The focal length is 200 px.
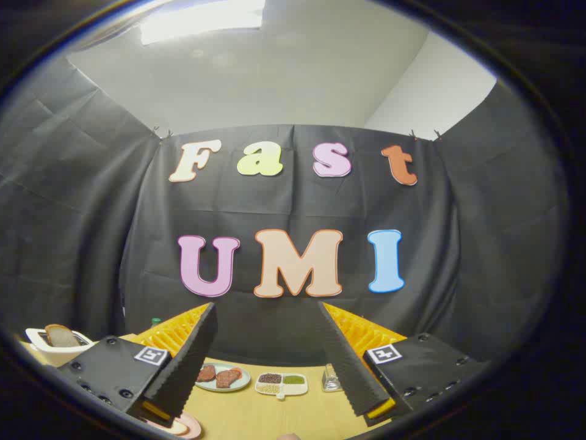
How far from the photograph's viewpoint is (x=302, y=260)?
0.753 meters

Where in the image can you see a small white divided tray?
[281,391]

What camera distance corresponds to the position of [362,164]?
912mm

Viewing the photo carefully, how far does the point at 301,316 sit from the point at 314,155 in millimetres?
824

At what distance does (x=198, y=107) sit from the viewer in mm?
1695

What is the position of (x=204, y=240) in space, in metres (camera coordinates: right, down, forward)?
(-0.371, 0.098, 0.783)

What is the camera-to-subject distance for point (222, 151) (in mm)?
948

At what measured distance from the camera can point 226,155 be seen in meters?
0.934

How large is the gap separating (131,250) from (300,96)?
7.115 ft

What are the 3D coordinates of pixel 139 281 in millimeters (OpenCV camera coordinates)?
(-722, 332, 701)

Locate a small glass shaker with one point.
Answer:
(331, 379)

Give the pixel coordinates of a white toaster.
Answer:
[36, 338]

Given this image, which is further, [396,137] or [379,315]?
[396,137]

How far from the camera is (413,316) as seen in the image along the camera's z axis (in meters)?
0.668

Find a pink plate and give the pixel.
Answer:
(190, 423)

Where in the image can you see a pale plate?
(244, 384)

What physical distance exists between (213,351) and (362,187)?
1.070 m

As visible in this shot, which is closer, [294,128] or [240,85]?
[294,128]

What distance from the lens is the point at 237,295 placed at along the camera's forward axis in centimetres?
71.0

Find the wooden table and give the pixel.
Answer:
[254,415]

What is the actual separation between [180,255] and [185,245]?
0.057 meters

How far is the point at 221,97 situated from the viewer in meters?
1.644

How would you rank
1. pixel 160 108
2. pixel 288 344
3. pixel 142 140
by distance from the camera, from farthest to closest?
pixel 160 108
pixel 142 140
pixel 288 344
